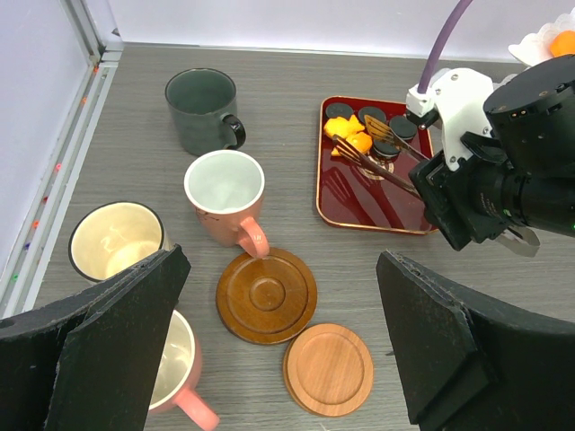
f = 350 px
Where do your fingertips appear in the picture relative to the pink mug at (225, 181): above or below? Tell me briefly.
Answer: In the picture, the fingertips are below the pink mug at (225, 181).
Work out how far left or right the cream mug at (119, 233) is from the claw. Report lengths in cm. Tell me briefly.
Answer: Around 17.8 centimeters to the left.
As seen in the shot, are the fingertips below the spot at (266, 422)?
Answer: No.
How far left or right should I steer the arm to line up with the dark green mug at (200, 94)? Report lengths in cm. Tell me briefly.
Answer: That's 11.6 centimeters to the left.
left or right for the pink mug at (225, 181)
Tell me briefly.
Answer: Hmm, left.
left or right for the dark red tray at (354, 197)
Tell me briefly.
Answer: Right, I think.
